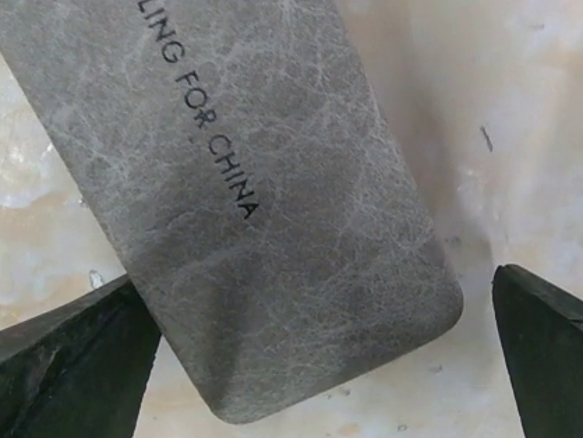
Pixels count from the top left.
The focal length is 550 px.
(1) Tell me the distance from the viewpoint to the surface at 218,223. [metres] No need to be exact. Digits only.
Solution: 0.12
(2) What's the spatial distance between the closed grey case seen at 247,141 and the surface at 60,180 in metres? No need to be exact. Digits only.
Solution: 0.07
(3) Seen from the camera, which is farther off, the surface at 476,20 or the closed grey case seen at 247,141?
Solution: surface at 476,20
(4) Guess how far the surface at 60,180 is from the lens. [metres] No need to be exact. Digits only.
Solution: 0.15
(5) The surface at 476,20 is how far from the surface at 375,355 in metres? No need to be exact. Digits only.
Solution: 0.09
(6) Which one is farther, camera-wise: the surface at 375,355 or the surface at 286,433?
Solution: surface at 286,433
(7) For this image, determine the depth of the surface at 495,194. [metres] No need to be exact. Digits only.
Solution: 0.15
(8) What is the true 3D distance from the surface at 218,223 to the surface at 495,194 in metres? No need to be exact. Digits only.
Solution: 0.08
